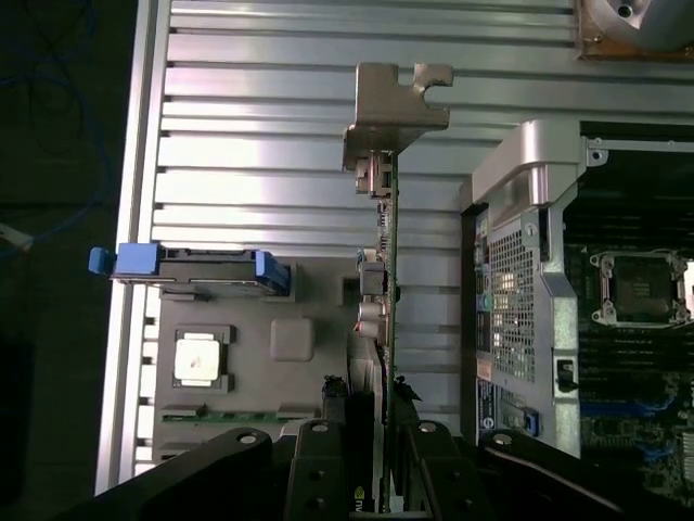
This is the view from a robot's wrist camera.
(1) I'm about to grab the CPU socket. How wide is it in cm?
Solution: 8 cm.
(2) What's the range from the camera to the CPU socket in cm?
Solution: 42 cm.
